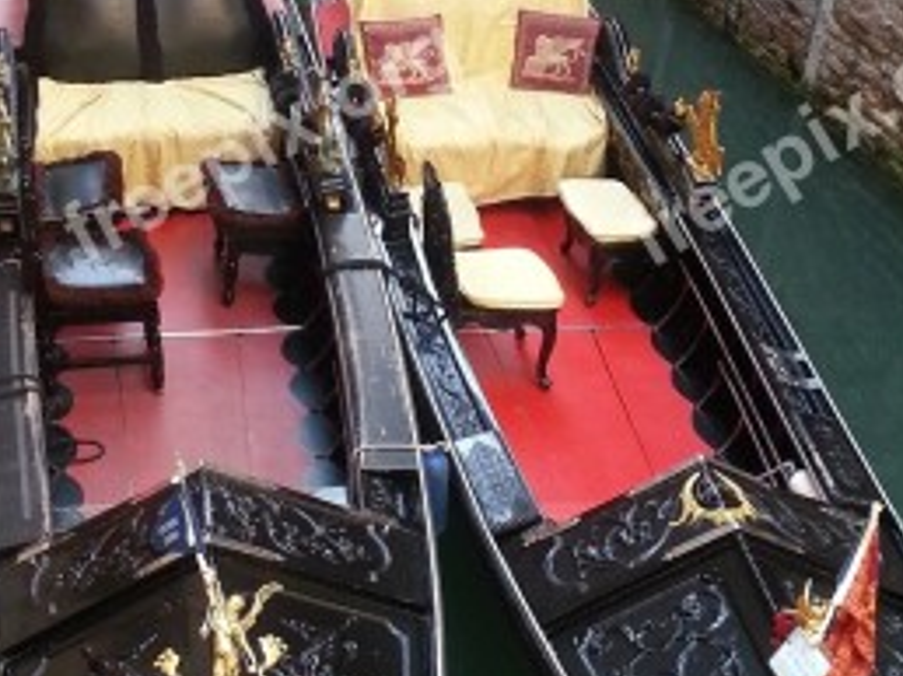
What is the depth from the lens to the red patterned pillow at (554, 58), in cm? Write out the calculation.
Opposite edges: (513, 51), (596, 51)
True size across the line of sight: about 23.6 cm
Size in pixels = 596 - 513 = 83 px
Focal length: about 1660 px
Depth = focal length * true size / size in pixels = 1660 * 23.6 / 83 = 472.0 cm
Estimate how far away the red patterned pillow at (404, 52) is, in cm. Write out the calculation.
Opposite edges: (363, 57), (446, 57)
True size across the line of sight: about 23.3 cm
Size in pixels = 446 - 363 = 83 px
Depth = focal length * true size / size in pixels = 1660 * 23.3 / 83 = 466.0 cm
